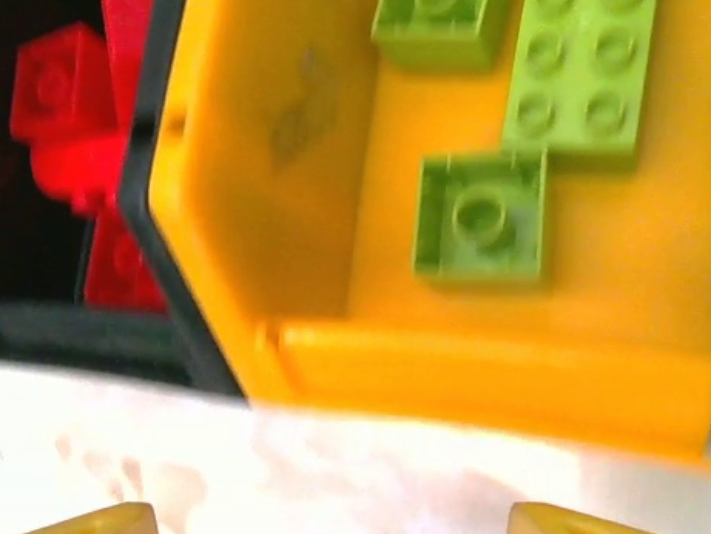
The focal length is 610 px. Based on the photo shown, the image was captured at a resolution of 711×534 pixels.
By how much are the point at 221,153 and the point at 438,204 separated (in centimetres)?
6.1

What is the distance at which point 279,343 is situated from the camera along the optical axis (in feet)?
0.464

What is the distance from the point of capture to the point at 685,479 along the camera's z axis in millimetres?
142

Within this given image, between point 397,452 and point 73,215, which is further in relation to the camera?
point 73,215

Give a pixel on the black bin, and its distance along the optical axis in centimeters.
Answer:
(67, 337), 18.2 centimeters

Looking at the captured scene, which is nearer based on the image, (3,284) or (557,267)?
(557,267)

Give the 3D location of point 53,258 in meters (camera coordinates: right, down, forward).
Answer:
(-0.114, -0.003, 0.224)

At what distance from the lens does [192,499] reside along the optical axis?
0.641ft

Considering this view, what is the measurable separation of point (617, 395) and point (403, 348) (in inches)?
1.69

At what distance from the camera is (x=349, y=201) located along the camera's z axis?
18.3 centimetres

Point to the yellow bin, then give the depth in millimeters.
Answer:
(500, 383), 126 millimeters

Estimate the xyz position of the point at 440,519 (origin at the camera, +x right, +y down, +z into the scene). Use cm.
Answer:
(2.3, 6.9, 16.2)

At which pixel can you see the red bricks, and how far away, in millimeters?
(67, 82), 205 millimeters

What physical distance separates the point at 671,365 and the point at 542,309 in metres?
0.053

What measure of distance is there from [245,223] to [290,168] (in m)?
0.023

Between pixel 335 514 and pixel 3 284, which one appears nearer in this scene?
pixel 335 514

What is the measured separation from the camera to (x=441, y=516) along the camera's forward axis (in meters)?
0.162

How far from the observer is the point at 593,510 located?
0.148 meters

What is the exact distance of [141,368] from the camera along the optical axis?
0.173 m

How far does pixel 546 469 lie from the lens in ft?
0.508
